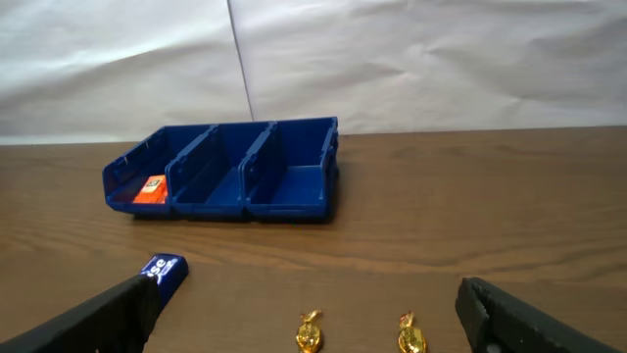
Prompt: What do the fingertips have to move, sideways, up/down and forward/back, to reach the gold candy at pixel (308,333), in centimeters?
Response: left 0.5, down 16.0 and forward 9.6

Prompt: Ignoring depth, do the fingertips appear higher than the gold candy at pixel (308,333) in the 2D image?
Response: yes

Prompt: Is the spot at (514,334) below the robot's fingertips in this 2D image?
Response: yes

